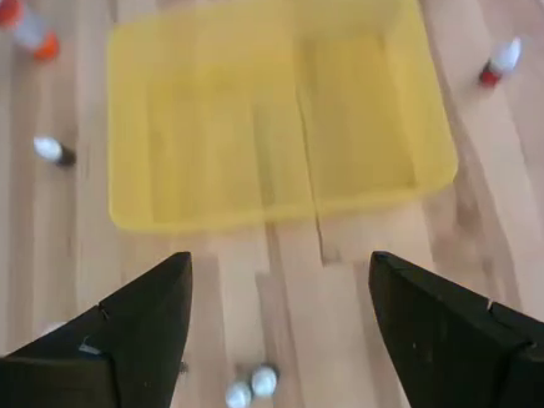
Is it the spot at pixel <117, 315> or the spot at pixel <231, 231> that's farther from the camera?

the spot at pixel <231, 231>

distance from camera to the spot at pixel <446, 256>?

~33.1 centimeters

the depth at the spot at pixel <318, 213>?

~34.8 centimeters

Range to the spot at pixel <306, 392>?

~31.8 centimeters

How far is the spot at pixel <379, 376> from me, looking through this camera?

~31.5 centimeters

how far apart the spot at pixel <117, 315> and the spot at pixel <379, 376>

~29.4 centimeters

